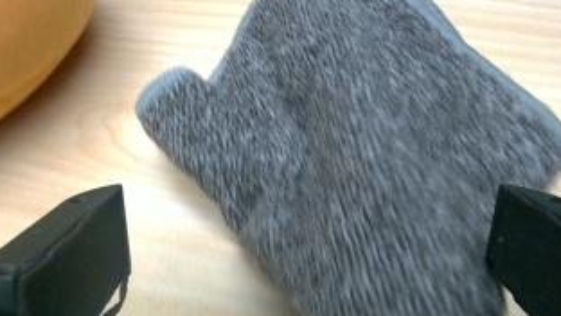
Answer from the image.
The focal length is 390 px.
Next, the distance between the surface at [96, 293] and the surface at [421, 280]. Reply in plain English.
Roughly 2.9 inches in a straight line.
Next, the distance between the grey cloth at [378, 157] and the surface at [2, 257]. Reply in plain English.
Roughly 3.6 inches in a straight line.
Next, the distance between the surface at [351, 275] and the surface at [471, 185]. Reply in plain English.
Roughly 1.8 inches in a straight line.
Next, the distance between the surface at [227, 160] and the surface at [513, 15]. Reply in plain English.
Roughly 7.0 inches in a straight line.
